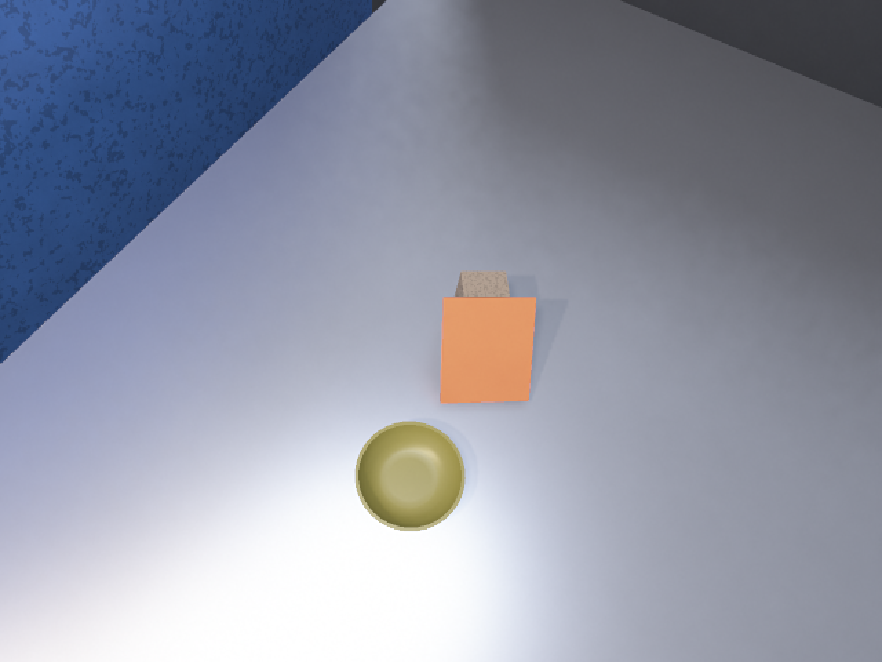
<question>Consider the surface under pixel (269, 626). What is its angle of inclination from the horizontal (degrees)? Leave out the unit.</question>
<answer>0</answer>
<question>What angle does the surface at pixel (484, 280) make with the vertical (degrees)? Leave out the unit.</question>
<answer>90</answer>
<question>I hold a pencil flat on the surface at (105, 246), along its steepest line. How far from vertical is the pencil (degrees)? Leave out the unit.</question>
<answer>0</answer>
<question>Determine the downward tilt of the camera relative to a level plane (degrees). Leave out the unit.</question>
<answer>60</answer>
